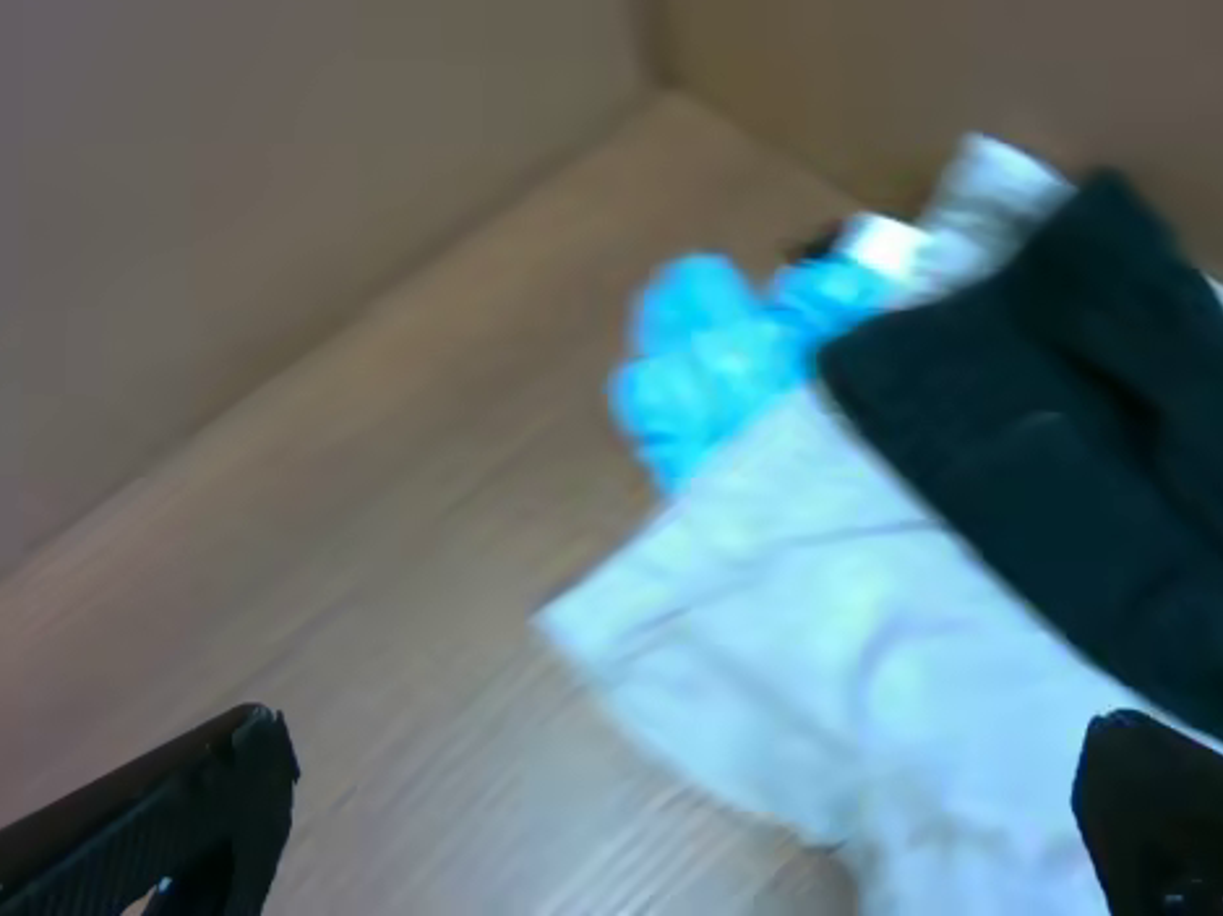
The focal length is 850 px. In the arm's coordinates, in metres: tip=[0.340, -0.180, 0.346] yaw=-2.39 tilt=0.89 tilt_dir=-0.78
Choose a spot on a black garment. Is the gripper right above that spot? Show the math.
Black garment: pixel (1164, 473)
Going straight down, the gripper lands at: (725, 839)
Error right in the picture ≈ 0.228 m
Error up in the picture ≈ 0.168 m
Picture right, in the arm's axes = (cos(yaw), sin(yaw)) = (cos(-2.39), sin(-2.39)) = (-0.731, -0.683)
Picture up, in the arm's axes = (-sin(yaw), cos(yaw)) = (0.683, -0.731)
Move = error right × picture right + error up × picture up = 0.228 × (-0.731, -0.683) + 0.168 × (0.683, -0.731) = (-0.052, -0.279) m
New position = tip + move = (0.340, -0.180) + (-0.052, -0.279) = (0.288, -0.459) m
Distance to move = √((-0.052)² + (-0.279)²) = 0.284 m
Lined up (within 0.02 m)? 0.284 ≥ 0.02, so no
